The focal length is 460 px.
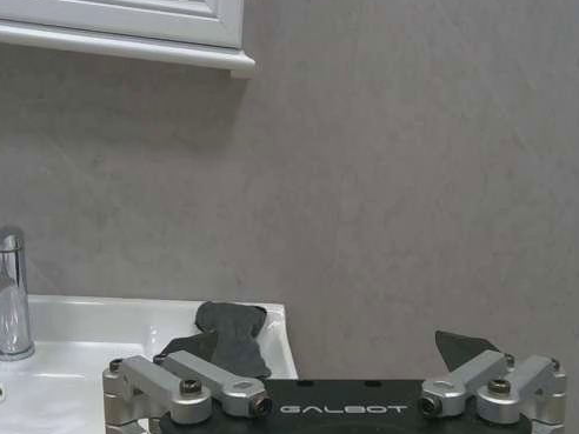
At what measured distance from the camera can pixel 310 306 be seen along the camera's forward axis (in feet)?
2.623

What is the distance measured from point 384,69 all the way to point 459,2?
162 mm

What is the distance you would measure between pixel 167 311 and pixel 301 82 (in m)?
0.420

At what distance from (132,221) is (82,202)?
7.7 cm

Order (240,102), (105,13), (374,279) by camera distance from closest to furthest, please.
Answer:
(105,13) < (240,102) < (374,279)

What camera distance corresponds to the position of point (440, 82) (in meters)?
0.757

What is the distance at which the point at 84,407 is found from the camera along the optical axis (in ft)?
2.074

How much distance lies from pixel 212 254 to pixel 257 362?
0.198m

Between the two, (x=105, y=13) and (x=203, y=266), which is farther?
(x=203, y=266)

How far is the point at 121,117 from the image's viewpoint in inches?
27.56

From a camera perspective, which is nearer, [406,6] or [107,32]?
[107,32]

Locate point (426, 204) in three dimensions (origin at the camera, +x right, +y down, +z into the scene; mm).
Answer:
(238, -22, 793)

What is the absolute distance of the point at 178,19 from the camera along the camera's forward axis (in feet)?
1.913

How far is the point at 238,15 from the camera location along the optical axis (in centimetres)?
59.3

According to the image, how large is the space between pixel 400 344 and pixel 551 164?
1.393 ft

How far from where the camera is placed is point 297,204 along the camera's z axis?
2.503ft

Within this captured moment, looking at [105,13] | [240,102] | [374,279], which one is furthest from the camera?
[374,279]

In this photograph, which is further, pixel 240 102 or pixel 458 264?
pixel 458 264

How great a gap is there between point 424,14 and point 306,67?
0.208 m

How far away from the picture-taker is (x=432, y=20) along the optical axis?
736 mm

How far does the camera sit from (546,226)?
2.724 ft

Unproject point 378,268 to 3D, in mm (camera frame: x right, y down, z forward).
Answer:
(157, 92, 804)

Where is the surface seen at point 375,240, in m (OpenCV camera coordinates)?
(0.150, 0.041, 0.793)
